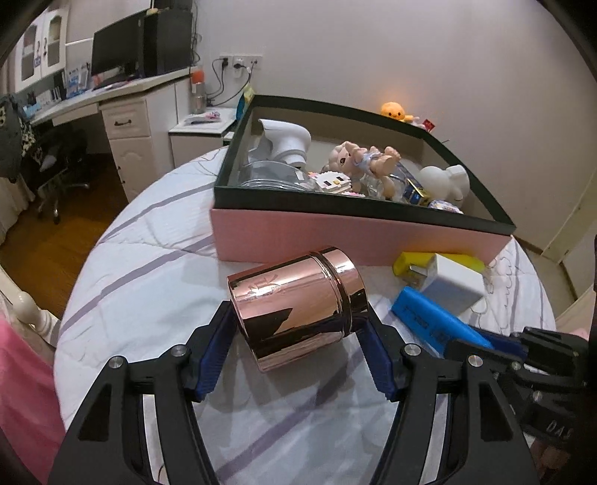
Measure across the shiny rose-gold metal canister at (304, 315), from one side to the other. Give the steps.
Physical size: about 3.8 cm
Opposite edges: (287, 261), (315, 350)
Size in pixels = sqrt((315 - 287)^2 + (350 - 261)^2) = 93 px
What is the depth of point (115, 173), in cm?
133.1
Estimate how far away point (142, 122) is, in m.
0.736
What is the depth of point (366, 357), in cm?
9.2
